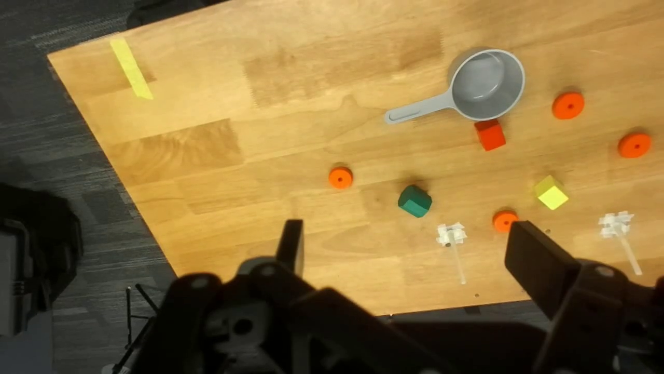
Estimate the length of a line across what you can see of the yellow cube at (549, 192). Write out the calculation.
True span ≈ 4.4 cm
Edges: (541, 181), (560, 205)
Span in pixels = √((560 − 541)² + (205 − 181)²) = 31 px
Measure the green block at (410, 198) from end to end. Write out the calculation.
True span ≈ 4.8 cm
Edges: (401, 192), (428, 209)
Span in pixels = √((428 − 401)² + (209 − 192)²) = 32 px
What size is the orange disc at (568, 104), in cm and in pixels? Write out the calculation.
True span ≈ 3.6 cm
Edges: (568, 92), (568, 119)
Span in pixels = 119 − 92 = 27 px
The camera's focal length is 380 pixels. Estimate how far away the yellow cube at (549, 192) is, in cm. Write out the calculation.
Distance = focal length × true span ÷ span in pixels = 380 × 4.4 ÷ 31 = 53.9 cm
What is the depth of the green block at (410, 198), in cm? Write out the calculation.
Distance = focal length × true span ÷ span in pixels = 380 × 4.8 ÷ 32 = 57.0 cm
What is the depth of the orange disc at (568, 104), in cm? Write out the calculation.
Distance = focal length × true span ÷ span in pixels = 380 × 3.6 ÷ 27 = 50.7 cm
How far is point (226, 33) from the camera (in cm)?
50.9
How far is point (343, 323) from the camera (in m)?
0.086
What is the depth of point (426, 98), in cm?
53.1
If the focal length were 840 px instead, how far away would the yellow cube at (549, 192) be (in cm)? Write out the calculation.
Distance = focal length × true span ÷ span in pixels = 840 × 4.4 ÷ 31 = 119.2 cm
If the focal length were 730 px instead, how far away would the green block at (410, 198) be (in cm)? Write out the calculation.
Distance = focal length × true span ÷ span in pixels = 730 × 4.8 ÷ 32 = 109.5 cm
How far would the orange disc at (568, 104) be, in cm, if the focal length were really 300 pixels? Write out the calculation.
Distance = focal length × true span ÷ span in pixels = 300 × 3.6 ÷ 27 = 40.0 cm
